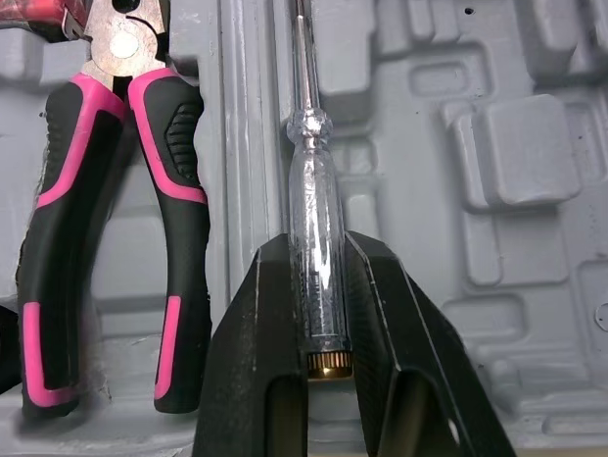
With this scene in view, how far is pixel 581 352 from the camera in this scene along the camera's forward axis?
0.102m

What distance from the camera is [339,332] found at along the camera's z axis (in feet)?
0.292

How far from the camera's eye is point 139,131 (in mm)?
115

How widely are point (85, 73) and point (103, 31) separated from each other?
0.015m

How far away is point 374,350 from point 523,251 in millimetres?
65

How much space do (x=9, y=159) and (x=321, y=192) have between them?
11.1 cm

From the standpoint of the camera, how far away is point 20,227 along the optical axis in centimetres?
12.1

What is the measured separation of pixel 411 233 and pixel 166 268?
7.6cm

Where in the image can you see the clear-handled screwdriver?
(311, 190)

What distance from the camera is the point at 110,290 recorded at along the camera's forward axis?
122 millimetres

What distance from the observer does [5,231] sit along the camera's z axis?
122mm

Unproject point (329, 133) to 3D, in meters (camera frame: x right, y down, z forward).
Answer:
(0.007, -0.028, 0.111)

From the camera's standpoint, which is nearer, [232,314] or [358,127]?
[232,314]

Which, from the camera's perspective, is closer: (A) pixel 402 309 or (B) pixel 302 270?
(A) pixel 402 309

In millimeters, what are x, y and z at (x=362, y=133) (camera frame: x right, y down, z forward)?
(18, -29, 118)

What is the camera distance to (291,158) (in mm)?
115

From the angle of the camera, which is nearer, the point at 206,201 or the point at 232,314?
the point at 232,314

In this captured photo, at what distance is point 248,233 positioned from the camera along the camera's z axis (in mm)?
108
